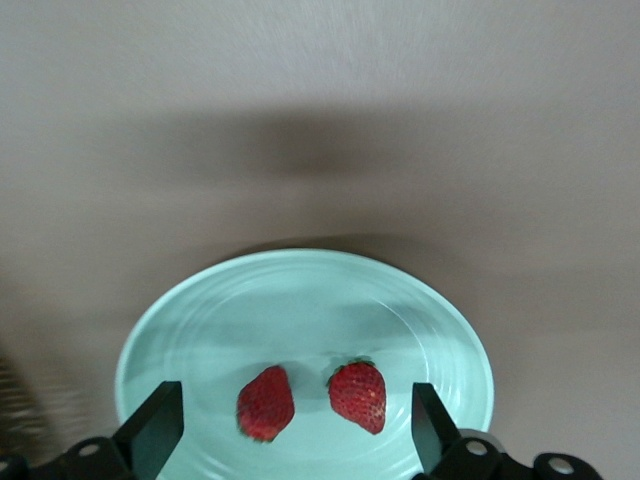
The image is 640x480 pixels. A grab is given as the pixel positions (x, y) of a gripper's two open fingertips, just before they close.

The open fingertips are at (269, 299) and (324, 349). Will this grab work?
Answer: No

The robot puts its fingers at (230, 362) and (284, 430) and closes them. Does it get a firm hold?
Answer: Yes

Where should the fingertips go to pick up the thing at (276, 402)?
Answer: [[209, 375], [319, 419]]

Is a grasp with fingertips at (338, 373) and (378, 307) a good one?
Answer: No

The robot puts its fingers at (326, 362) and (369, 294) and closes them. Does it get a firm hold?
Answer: No

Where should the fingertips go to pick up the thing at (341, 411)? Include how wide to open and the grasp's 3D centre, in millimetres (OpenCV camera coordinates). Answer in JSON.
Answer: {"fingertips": [[348, 328], [359, 431]], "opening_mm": 74, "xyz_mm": [17, 77, 213]}

